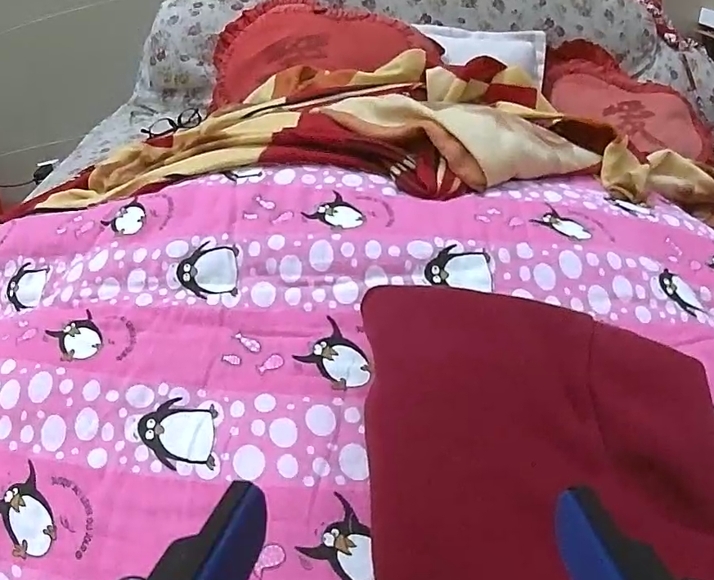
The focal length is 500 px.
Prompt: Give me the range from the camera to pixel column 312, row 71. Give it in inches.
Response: 28.4 in.

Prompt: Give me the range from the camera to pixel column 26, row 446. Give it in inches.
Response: 10.0 in.

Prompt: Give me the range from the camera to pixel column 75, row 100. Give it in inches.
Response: 48.4 in.

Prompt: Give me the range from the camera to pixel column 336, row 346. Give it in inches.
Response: 13.6 in.

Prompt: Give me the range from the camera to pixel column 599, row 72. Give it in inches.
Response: 35.6 in.

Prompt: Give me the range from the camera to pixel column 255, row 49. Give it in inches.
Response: 31.8 in.

